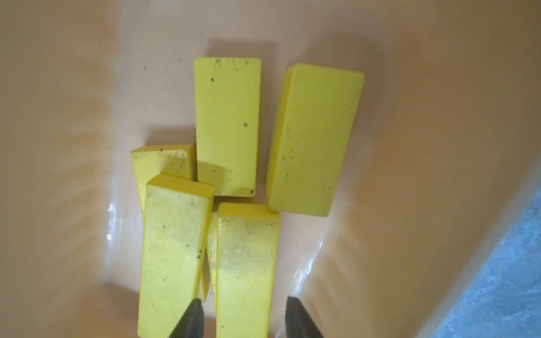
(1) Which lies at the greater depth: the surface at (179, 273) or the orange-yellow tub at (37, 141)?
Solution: the surface at (179, 273)
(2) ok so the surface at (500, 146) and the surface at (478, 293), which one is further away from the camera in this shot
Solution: the surface at (478, 293)
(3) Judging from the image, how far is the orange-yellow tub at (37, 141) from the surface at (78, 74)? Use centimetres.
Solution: 3.1 cm
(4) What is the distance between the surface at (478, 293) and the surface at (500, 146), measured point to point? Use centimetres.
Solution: 14.7 cm
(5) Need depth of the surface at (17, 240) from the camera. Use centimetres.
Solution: 8.0 cm
